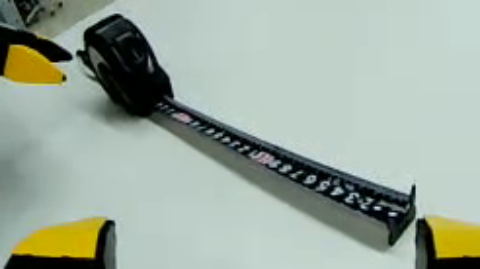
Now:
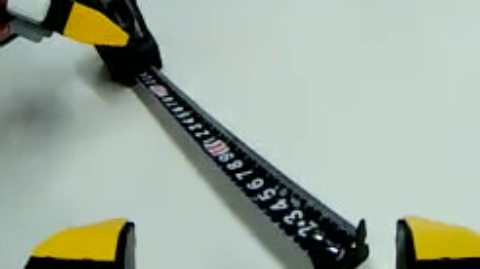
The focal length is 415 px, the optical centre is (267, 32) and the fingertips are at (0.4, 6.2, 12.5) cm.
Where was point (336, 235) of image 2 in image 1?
[392, 202]
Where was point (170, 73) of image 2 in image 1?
[183, 100]
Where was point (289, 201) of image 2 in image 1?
[344, 187]
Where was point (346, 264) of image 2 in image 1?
[404, 223]
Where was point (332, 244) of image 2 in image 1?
[390, 209]
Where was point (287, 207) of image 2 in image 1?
[344, 192]
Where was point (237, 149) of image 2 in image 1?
[281, 156]
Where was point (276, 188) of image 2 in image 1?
[329, 179]
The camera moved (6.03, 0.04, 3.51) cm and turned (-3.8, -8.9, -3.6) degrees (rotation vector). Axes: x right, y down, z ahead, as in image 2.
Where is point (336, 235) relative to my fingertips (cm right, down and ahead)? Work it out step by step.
In image 1: (392, 202)
Lens distortion: too large to triangulate
Estimated depth ≈ 14.1 cm
Right of the camera ≈ 2.6 cm
Down from the camera ≈ 7.6 cm
Offset = (right, down, depth) − fingertips = (2.6, 7.6, 14.1) − (0.4, 6.2, 12.5) = (2.2, 1.4, 1.6) cm
Between the fingers? no
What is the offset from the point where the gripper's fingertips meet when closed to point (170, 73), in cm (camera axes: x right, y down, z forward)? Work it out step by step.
In image 1: (183, 100)
Lens distortion: small
Without the rotation = (183, 100) rotated by (3.8, 8.9, 3.6) degrees = (246, 68)
Disparity in x = 246 − 170 = 76 px
Pixels from centre = 246 − 267 = -21 px
Depth = (focal length × move right − pixels from centre × move ahead) ÷ disparity = (415 × 6.03 − (-21) × 3.51) ÷ 76 = (2502.45 − (-73.71)) ÷ 76 = 2576.16 ÷ 76 = 33.9 cm
Right of the camera = (x − centre x) × depth ÷ focal length = (170 − 267) × 33.9 ÷ 415 = -7.9 cm
Down from the camera = (y − centre y) × depth ÷ focal length = (73 − 32) × 33.9 ÷ 415 = 3.3 cm
Offset = (right, down, depth) − fingertips = (-7.9, 3.3, 33.9) − (0.4, 6.2, 12.5) = (-8.3, -2.9, 21.4) cm
Between the fingers? no
